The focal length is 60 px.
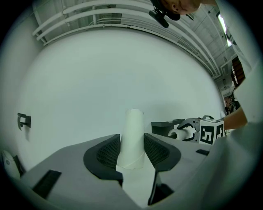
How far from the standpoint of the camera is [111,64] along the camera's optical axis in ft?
1.241

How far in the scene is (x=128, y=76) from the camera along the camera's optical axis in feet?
1.223

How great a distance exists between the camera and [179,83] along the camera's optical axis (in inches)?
18.65

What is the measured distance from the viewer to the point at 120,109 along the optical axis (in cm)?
30.9

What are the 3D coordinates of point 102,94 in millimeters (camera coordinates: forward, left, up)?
(313, 154, 52)

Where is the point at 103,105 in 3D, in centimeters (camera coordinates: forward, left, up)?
(29.9, 14.2, -0.7)

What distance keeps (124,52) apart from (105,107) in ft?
1.588

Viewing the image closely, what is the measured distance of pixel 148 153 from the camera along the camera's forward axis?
9.2 cm

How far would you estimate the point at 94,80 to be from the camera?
1.062 feet

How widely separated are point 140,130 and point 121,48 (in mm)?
666

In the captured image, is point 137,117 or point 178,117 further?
point 178,117

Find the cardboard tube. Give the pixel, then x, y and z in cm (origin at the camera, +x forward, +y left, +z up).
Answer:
[134, 130], at (11.0, -0.5, -5.1)

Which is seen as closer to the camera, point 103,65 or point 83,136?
point 83,136

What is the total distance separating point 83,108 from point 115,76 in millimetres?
256

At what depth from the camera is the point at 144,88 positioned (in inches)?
14.64

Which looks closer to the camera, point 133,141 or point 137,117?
point 133,141

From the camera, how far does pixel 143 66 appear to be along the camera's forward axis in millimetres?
427

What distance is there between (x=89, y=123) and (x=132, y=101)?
0.811ft
